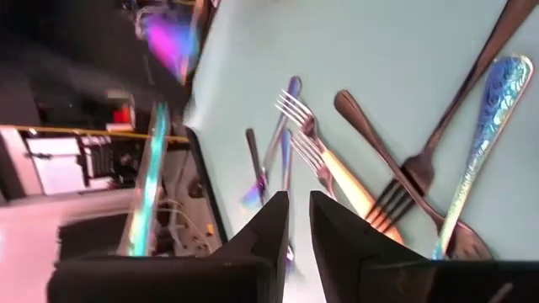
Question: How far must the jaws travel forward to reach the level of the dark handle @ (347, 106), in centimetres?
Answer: About 15.3 centimetres along the axis.

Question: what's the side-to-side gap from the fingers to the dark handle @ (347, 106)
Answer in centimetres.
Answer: 5.8 centimetres to the right or so.

